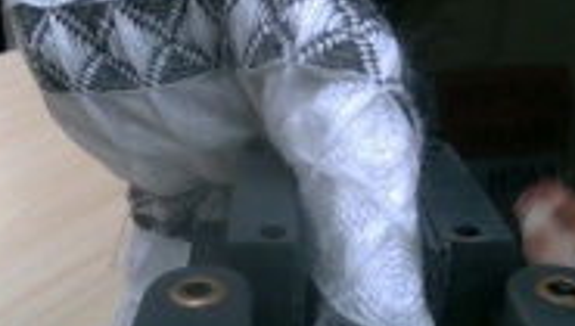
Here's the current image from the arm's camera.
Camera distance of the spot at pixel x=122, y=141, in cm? Around 9.5 centimeters.
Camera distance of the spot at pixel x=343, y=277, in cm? Around 8.0 centimeters.
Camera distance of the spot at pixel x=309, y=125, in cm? Around 8.4 centimeters.
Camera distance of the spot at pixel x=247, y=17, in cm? Around 8.6 centimeters.
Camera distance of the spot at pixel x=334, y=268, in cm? Around 8.1 centimeters.
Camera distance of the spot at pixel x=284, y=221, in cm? Around 8.0 centimeters.
